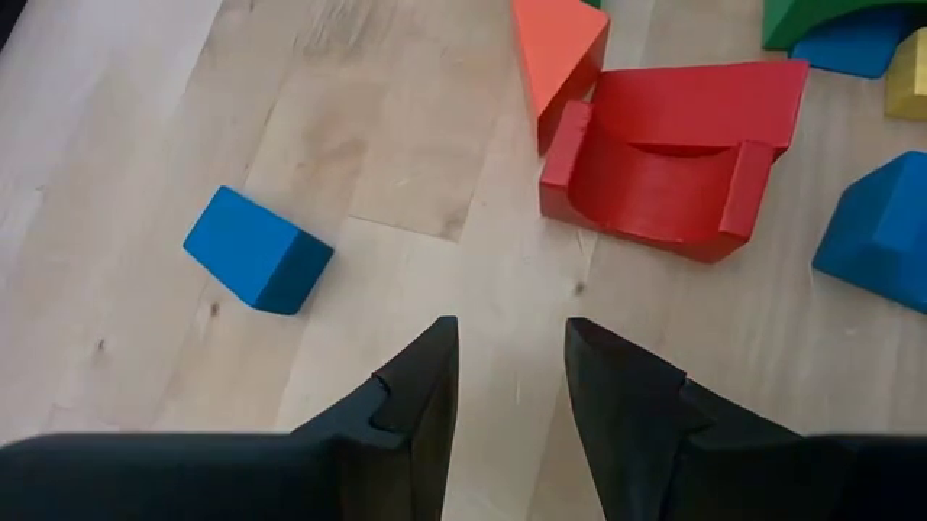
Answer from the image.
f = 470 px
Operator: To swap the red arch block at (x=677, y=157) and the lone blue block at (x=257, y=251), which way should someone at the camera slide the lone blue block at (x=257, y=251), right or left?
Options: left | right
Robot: right
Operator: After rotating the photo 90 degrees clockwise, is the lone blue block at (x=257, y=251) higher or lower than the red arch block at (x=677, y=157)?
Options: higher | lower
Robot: higher
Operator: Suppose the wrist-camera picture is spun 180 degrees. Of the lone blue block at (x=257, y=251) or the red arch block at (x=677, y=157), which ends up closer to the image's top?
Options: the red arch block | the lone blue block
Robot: the lone blue block
